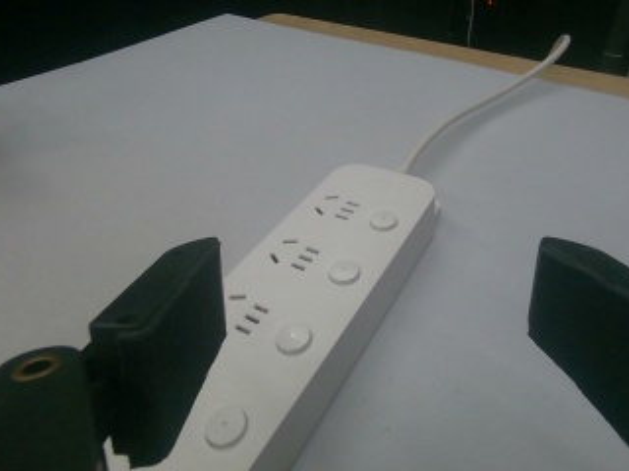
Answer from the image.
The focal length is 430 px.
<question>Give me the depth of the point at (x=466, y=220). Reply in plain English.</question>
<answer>From the viewpoint of this photo, the point at (x=466, y=220) is 271 mm away.</answer>
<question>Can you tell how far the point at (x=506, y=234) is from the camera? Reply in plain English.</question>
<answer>From the viewpoint of this photo, the point at (x=506, y=234) is 258 mm away.</answer>
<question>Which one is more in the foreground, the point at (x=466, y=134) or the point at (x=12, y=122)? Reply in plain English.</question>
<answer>Comparing the point at (x=466, y=134) and the point at (x=12, y=122), the smaller distance from the camera belongs to the point at (x=466, y=134).</answer>
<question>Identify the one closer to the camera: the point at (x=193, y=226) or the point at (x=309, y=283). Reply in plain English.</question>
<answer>For the point at (x=193, y=226) versus the point at (x=309, y=283), closer to the camera is the point at (x=309, y=283).</answer>
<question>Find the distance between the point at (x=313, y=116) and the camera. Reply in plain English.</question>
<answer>The point at (x=313, y=116) is at a depth of 403 mm.</answer>
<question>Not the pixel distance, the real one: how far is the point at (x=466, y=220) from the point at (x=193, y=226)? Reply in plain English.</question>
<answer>As the crow flies, the point at (x=466, y=220) to the point at (x=193, y=226) is 180 mm.</answer>
